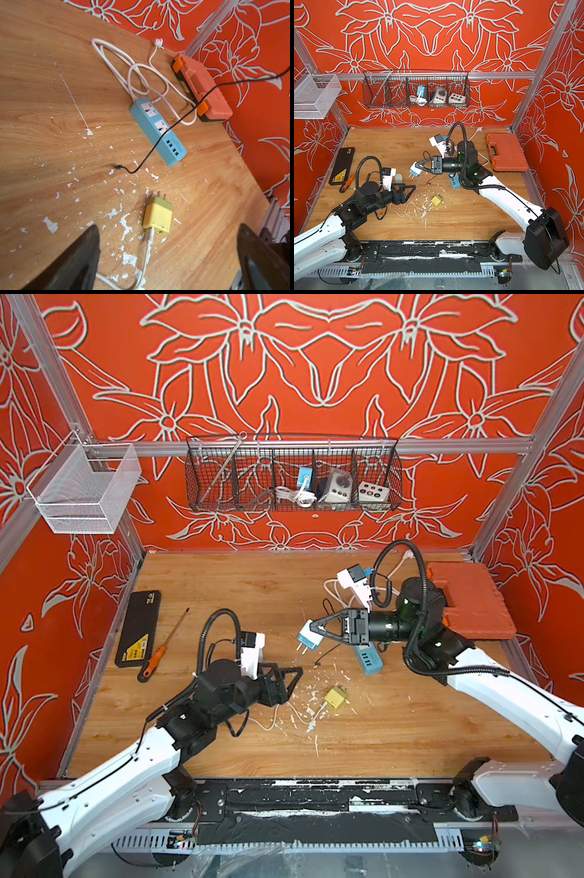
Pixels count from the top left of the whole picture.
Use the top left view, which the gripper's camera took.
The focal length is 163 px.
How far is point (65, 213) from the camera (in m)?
0.21
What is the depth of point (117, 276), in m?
0.21
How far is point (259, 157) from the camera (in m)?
0.68
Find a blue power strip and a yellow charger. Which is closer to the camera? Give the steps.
Blue power strip: at (159, 131), depth ~ 35.4 cm
Yellow charger: at (158, 216), depth ~ 25.8 cm
Comparison: 25.8 < 35.4
Closer to the camera: yellow charger
